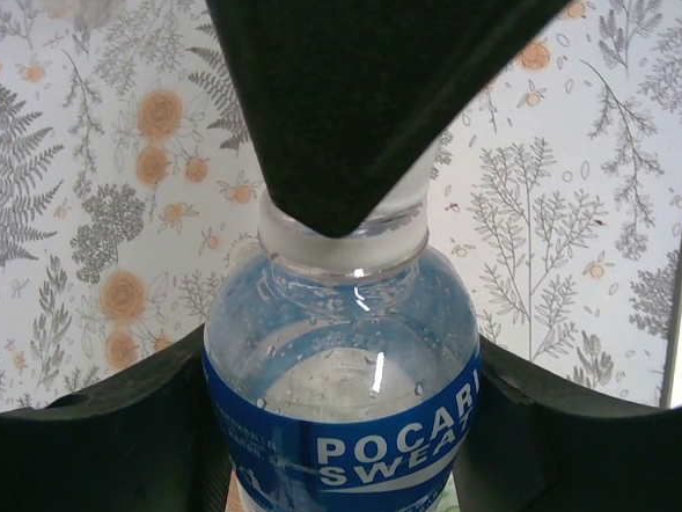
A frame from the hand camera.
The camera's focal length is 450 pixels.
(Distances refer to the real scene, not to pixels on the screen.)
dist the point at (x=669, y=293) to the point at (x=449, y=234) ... 13.6 cm
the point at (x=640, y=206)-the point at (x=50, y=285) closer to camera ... The point at (x=640, y=206)
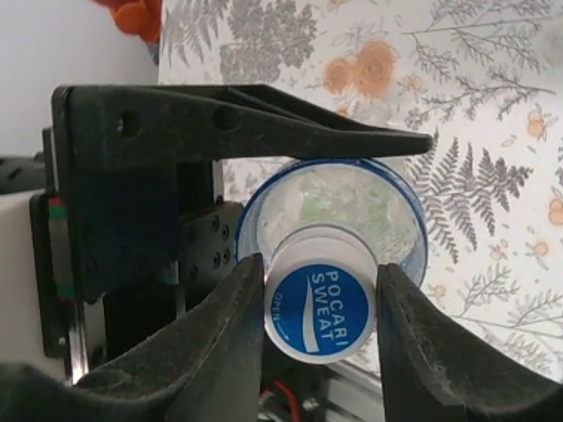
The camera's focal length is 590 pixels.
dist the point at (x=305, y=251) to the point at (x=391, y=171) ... 7.6 cm
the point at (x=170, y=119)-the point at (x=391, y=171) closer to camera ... The point at (x=170, y=119)
